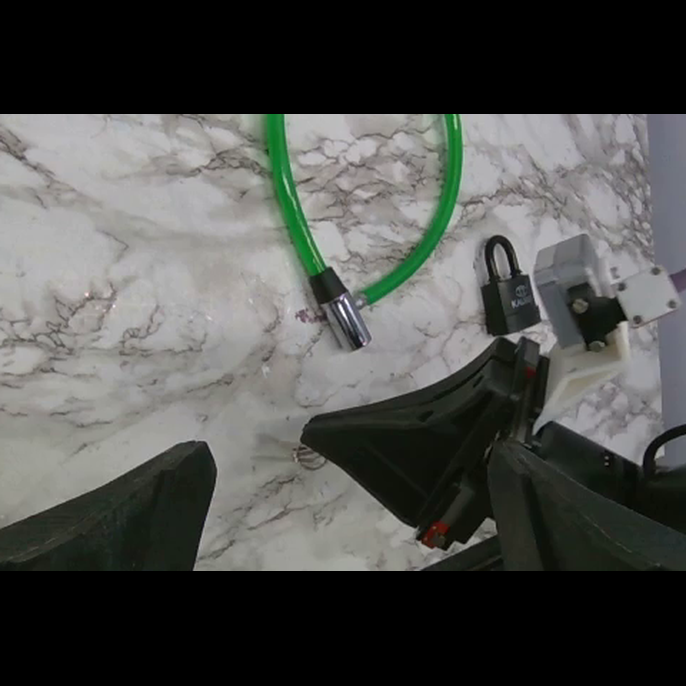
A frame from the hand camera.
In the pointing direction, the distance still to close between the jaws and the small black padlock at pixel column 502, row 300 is 294 mm.
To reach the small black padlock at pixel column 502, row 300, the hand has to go right.
